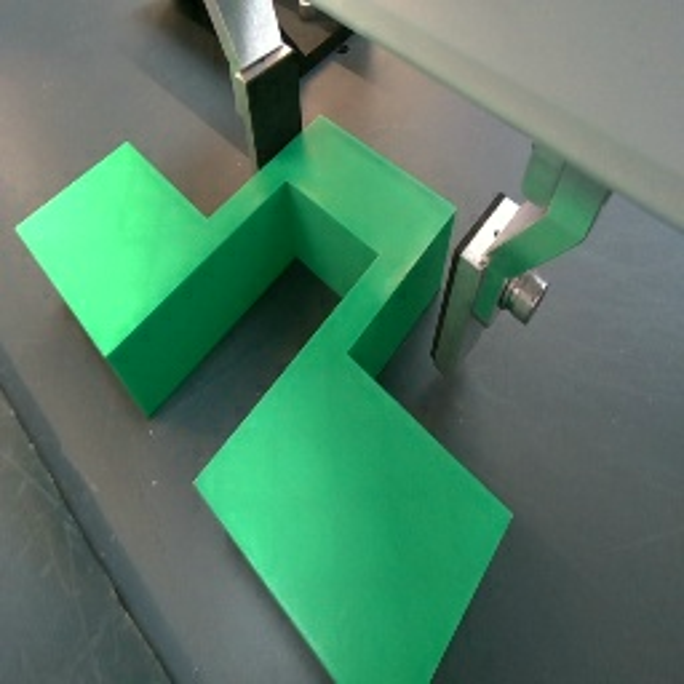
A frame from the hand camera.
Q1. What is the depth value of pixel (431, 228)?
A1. about 13.1 cm

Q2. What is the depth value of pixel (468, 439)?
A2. about 13.3 cm

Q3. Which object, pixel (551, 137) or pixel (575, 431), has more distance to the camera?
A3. pixel (575, 431)

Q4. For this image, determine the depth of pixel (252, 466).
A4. about 11.3 cm

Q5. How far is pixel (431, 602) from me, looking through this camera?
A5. about 8.7 cm

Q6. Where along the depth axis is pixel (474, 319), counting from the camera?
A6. about 13.1 cm

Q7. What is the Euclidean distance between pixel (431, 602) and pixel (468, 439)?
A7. about 5.5 cm

